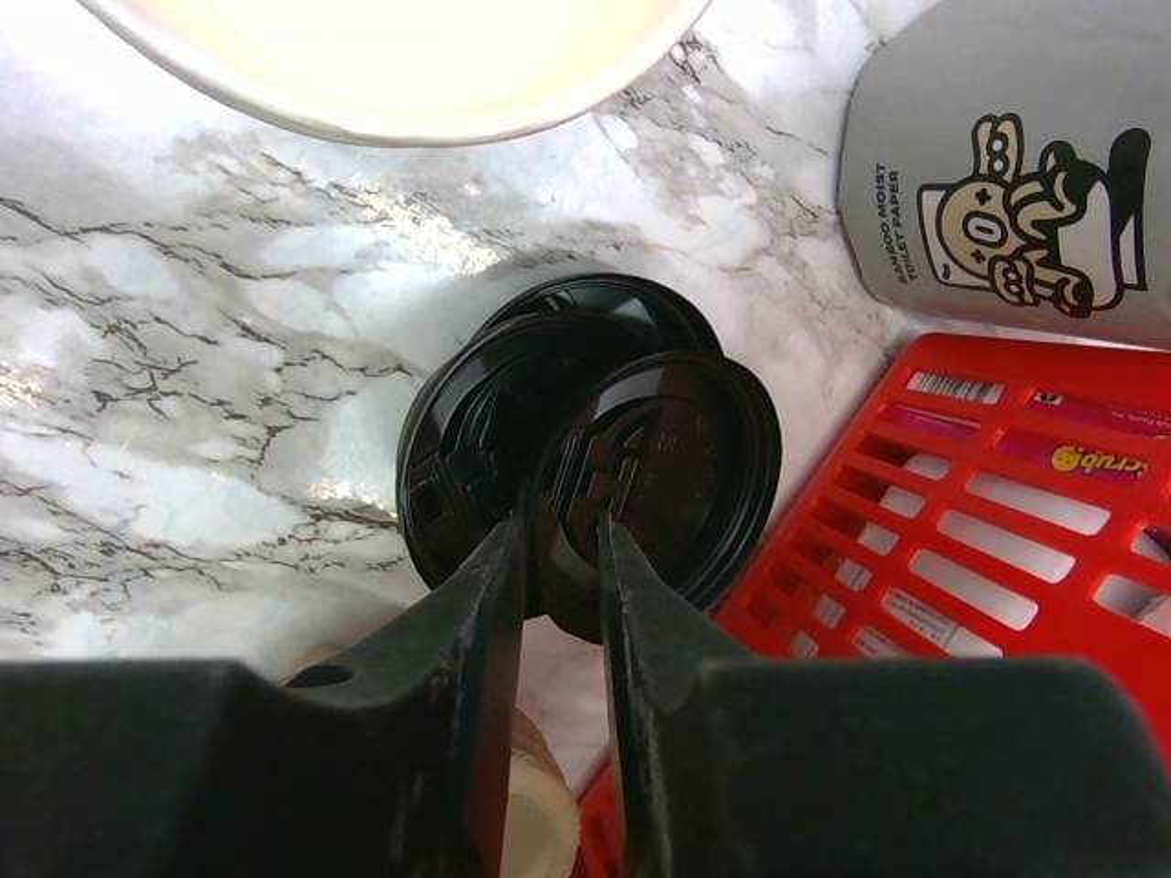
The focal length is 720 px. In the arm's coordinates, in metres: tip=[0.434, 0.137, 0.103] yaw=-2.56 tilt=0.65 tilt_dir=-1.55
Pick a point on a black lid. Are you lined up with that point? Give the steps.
Black lid: at (478, 425)
Spot straight below the gripper: (500, 465)
Offset right in the picture ≈ -0.004 m
Offset up in the picture ≈ 0.011 m
Picture right, in the arm's axes = (cos(yaw), sin(yaw)) = (cos(-2.56), sin(-2.56)) = (-0.836, -0.549)
Picture up, in the arm's axes = (-sin(yaw), cos(yaw)) = (0.549, -0.836)
Move = offset right × picture right + offset up × picture up = -0.004 × (-0.836, -0.549) + 0.011 × (0.549, -0.836) = (0.009, -0.007) m
Goal = tip + move = (0.434, 0.137) + (0.009, -0.007) = (0.443, 0.130) m
Distance to move = √(0.009² + (-0.007)²) = 0.011 m
Lined up (within 0.02 m)? 0.011 < 0.02, so yes
